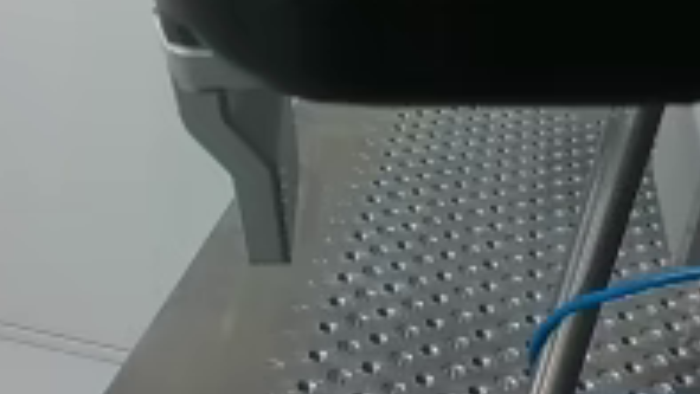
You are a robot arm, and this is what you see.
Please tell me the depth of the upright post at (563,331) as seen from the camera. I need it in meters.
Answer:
0.266 m.
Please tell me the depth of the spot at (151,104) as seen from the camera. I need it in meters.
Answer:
1.321 m.
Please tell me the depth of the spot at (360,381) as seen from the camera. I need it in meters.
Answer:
0.386 m.
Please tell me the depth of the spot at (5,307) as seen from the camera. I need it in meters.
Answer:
1.490 m.
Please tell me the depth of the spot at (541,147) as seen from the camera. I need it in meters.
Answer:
0.619 m.
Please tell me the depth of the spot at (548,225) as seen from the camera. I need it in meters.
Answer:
0.527 m.
